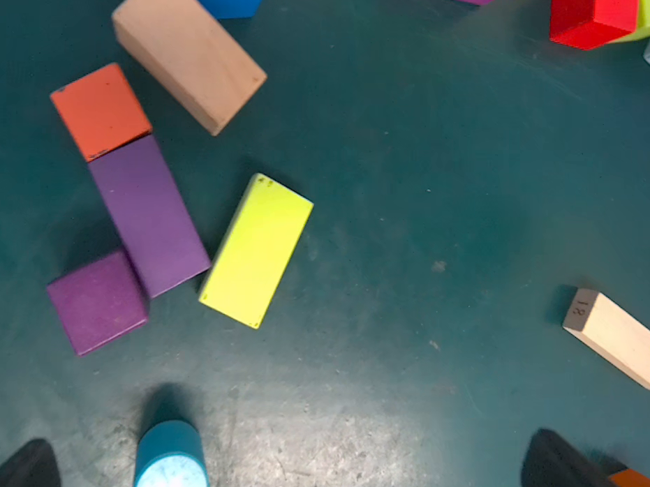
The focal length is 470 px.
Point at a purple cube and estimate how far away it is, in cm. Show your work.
Pixel: (98, 299)
Edge pixels: (83, 267), (117, 337)
Span in pixels = √((117 - 83)² + (337 - 267)²) = 78 px
Actual span ≈ 2.9 cm
Depth = focal length × actual span / span in pixels = 470 × 2.9 / 78 = 17.5 cm
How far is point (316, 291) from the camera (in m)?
0.233
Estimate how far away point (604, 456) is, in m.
0.276
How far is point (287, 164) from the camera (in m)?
0.231
